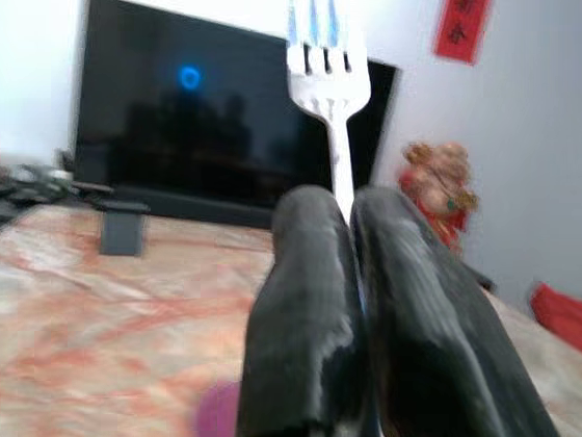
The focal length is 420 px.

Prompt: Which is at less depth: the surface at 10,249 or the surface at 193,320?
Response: surface at 193,320

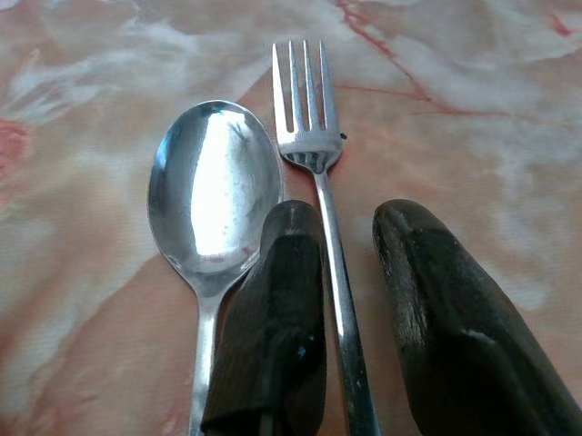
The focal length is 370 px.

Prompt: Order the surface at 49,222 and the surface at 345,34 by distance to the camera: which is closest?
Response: surface at 49,222

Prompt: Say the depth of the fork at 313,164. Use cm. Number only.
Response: 12.7

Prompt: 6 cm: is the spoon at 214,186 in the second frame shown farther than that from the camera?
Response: yes

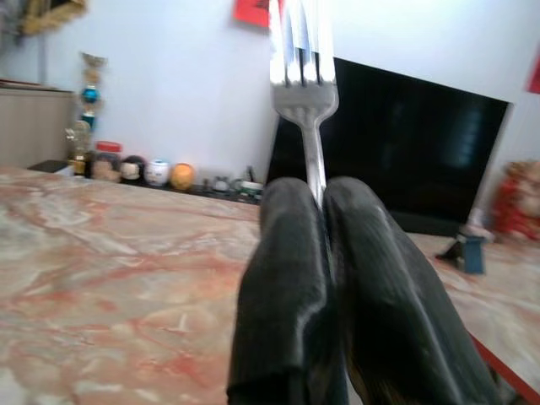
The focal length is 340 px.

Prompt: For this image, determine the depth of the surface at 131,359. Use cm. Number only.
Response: 31.4

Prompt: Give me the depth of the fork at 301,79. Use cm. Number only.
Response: 11.8

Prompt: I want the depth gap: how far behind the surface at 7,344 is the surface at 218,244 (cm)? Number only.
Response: 30.2

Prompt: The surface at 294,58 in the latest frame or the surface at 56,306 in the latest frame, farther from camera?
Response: surface at 56,306 in the latest frame

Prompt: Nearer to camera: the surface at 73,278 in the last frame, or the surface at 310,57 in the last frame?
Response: surface at 310,57 in the last frame

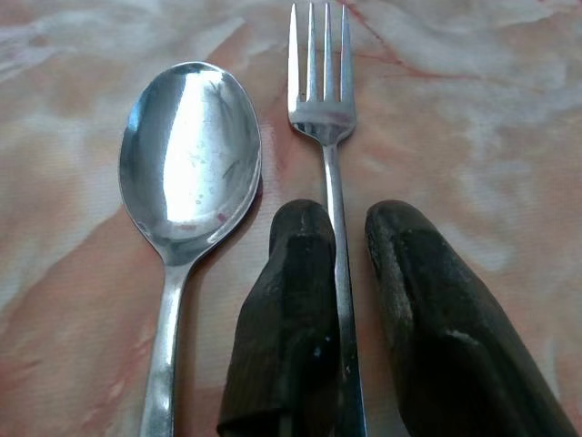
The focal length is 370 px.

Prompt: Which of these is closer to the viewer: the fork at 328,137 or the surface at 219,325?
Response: surface at 219,325

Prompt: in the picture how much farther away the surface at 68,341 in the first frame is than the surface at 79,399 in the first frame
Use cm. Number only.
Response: 7.2

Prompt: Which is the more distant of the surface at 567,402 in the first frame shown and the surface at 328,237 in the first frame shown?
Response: surface at 567,402 in the first frame shown

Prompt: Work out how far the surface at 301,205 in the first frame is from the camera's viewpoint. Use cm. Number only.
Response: 8.5

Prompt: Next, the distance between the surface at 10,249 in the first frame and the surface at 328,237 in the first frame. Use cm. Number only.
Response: 65.7

